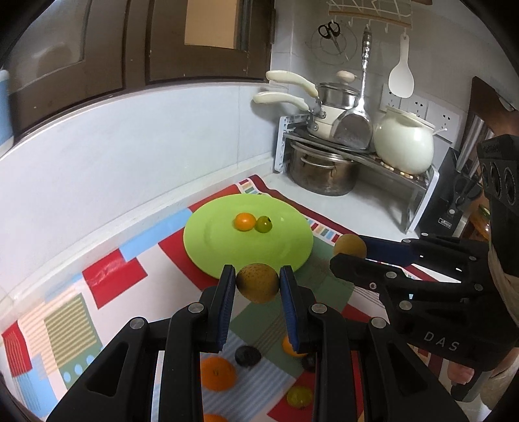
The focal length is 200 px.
Prompt: Pushing the brownish-yellow fruit at pixel x=256, y=280 over toward the cream kettle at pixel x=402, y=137: left or right, camera view?
Response: right

Prompt: Where should a robot be, right or left of the cream kettle, to pull it away from the side edge of the picture it's nearest?
Response: left

Prompt: Adding atmospheric haze in post, where far objects fade toward gray, which of the cream kettle or the brownish-yellow fruit at pixel x=256, y=280 would fade more toward gray?
Response: the cream kettle

Prompt: Is the arm more likely to bump nearby things while moving the brownish-yellow fruit at pixel x=256, y=280 than while moving the steel pot at pixel x=321, y=172?
Response: no

Prompt: On a crowded shelf, which would be harder to squeeze into a gap, the brownish-yellow fruit at pixel x=256, y=280 or the steel pot at pixel x=321, y=172?
Response: the steel pot

